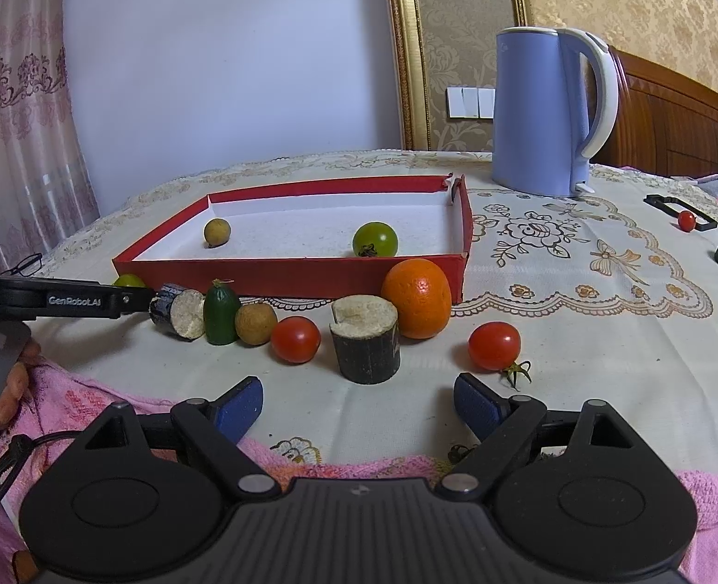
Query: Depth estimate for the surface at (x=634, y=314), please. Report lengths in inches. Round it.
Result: Maybe 7 inches.
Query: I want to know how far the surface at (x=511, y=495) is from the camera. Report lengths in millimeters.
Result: About 49 millimeters.
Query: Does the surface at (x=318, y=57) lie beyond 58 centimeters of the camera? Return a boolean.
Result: True
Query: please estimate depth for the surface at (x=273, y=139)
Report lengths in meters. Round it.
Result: It's 0.98 meters away.
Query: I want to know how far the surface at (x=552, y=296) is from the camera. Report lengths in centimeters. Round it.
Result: Approximately 21 centimeters.
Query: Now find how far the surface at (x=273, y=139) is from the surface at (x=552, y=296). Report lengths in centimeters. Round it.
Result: Around 98 centimeters, point to point.
